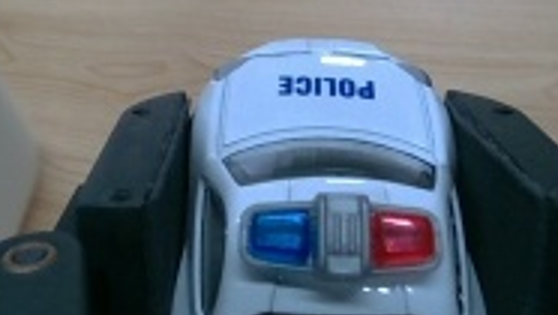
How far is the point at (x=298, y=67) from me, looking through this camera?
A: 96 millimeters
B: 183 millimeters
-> A
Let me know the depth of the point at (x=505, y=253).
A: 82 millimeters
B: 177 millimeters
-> A
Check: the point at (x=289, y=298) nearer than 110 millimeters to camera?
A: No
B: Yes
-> B
